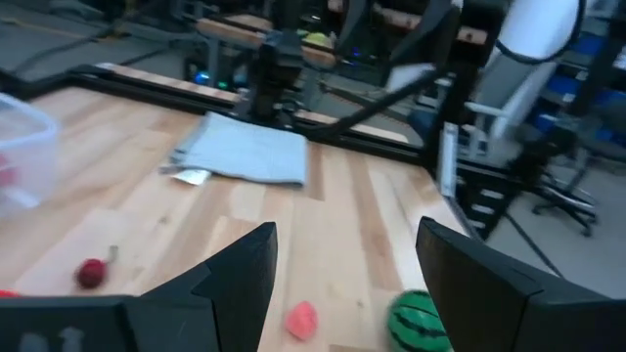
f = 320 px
1. Would pixel x=79, y=127 be farther from the viewpoint than pixel x=219, y=38?
no
2. What's the depth to pixel x=517, y=252? No need to be exact. Write numbers in words.
two thousand one hundred forty-two millimetres
3. What's the straight distance from pixel x=167, y=113 over to pixel x=219, y=38? No need to be exact. Write numbers in words.
one thousand four hundred five millimetres
4. Check if pixel x=419, y=298 is closer to camera than pixel x=167, y=113.
yes
5. Figure out the depth difference between pixel x=605, y=260 and the closer pixel x=258, y=323
No need to be exact. Write numbers in words.
two thousand two hundred sixty millimetres
6. Distance from pixel x=419, y=298 to pixel x=79, y=127? No need to be exact. Write numbers in words.
five hundred twenty-seven millimetres
7. How far is pixel x=517, y=252 located from pixel x=258, y=323? No need to be exact. Write numbers in words.
two thousand five hundred twenty-five millimetres
